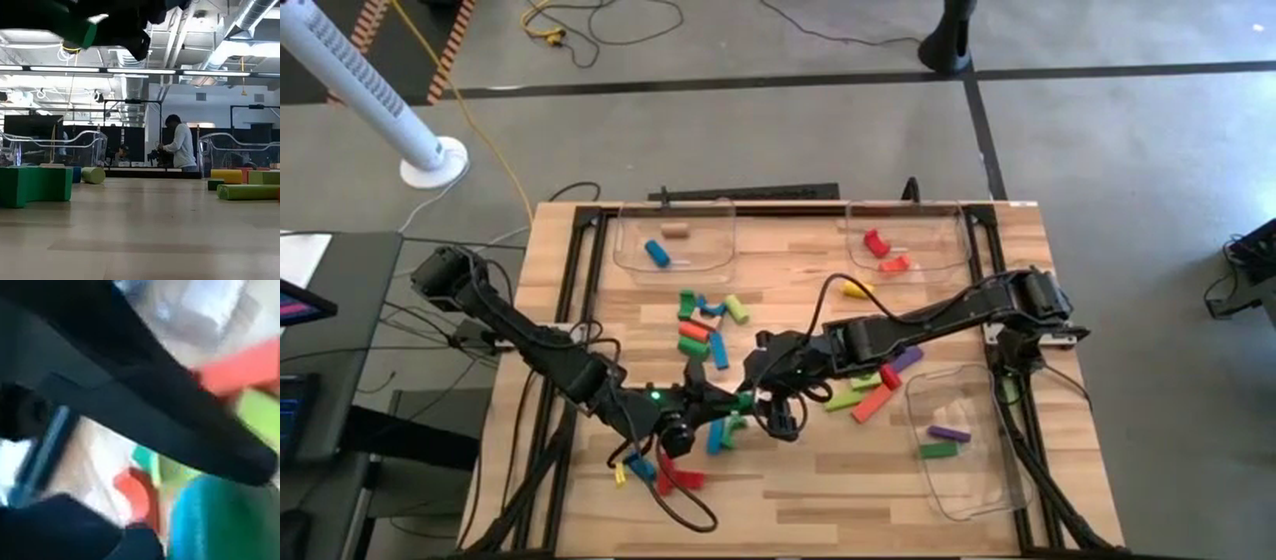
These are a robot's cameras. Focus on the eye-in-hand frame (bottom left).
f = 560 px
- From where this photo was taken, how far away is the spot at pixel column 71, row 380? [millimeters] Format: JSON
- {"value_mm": 117}
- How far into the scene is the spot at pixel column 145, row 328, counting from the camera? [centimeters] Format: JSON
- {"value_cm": 14.0}
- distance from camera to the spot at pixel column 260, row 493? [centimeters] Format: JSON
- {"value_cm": 11.8}
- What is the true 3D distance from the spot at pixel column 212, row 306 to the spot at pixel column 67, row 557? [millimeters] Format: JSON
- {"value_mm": 376}
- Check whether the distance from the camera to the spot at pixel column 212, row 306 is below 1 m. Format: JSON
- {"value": true}
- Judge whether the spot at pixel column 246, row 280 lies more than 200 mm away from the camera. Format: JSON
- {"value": true}
